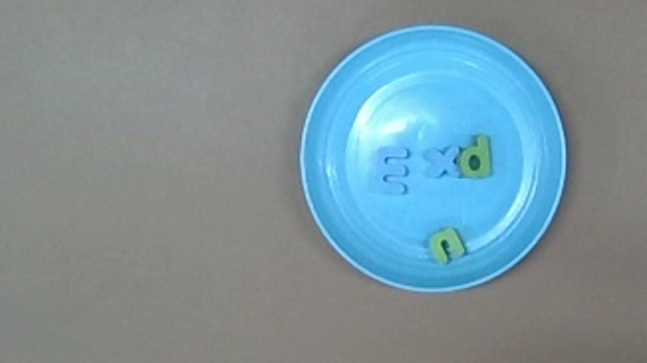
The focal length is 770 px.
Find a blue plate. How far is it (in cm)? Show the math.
Pixel: (435, 137)
Endpoints: (433, 26), (433, 290)
Apparent span = 290 - 26 = 264 px
True span ≈ 19.8 cm
Distance from the camera = focal length × true span / apparent span = 770 × 19.8 / 264 = 57.8 cm
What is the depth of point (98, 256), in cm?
61.6
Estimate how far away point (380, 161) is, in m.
0.594
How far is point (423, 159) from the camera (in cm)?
59.4
